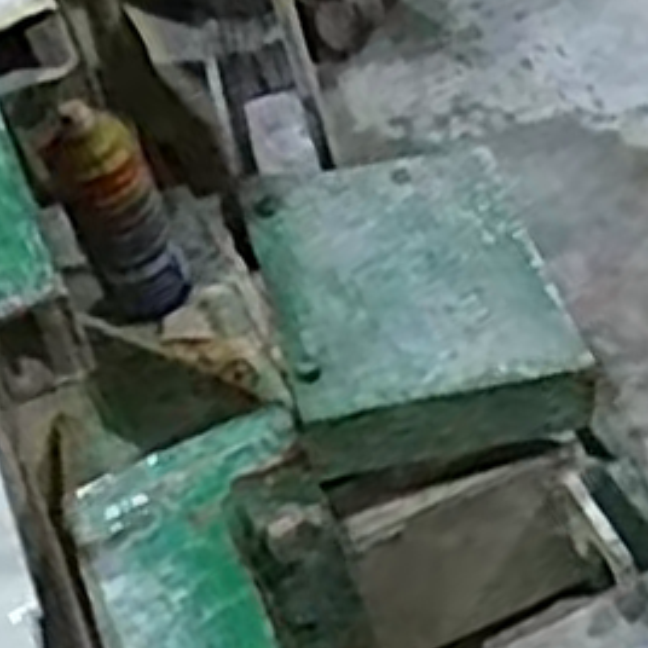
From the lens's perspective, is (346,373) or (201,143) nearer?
(346,373)

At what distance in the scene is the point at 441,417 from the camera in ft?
3.473

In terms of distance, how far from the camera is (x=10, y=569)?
575mm

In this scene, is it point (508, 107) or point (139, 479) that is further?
point (508, 107)

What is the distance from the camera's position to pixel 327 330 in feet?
3.536

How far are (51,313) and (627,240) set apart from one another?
0.921 m

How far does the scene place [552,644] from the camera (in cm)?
126.8

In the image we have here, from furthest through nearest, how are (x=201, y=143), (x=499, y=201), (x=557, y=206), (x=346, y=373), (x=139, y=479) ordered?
1. (x=201, y=143)
2. (x=557, y=206)
3. (x=499, y=201)
4. (x=346, y=373)
5. (x=139, y=479)

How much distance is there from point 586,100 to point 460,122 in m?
0.140

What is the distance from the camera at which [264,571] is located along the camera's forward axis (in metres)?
0.659

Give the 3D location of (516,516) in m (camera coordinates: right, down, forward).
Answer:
(0.147, 0.147, 1.156)

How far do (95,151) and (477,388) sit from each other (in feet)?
1.009

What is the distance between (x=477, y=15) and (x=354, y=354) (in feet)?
2.596

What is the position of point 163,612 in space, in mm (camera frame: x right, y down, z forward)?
(-60, 109, 580)

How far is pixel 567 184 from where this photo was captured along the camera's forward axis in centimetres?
152.5

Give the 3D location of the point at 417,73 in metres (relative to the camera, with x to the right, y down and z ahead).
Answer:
(0.106, -0.285, 1.699)

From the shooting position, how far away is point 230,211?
3.766 feet

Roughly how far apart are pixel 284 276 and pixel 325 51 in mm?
679

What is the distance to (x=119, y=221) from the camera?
3.265 feet

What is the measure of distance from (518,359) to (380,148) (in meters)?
0.645

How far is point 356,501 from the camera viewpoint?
108.1 cm

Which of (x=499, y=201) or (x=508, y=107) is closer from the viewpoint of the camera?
(x=499, y=201)

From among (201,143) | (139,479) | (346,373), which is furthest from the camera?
(201,143)
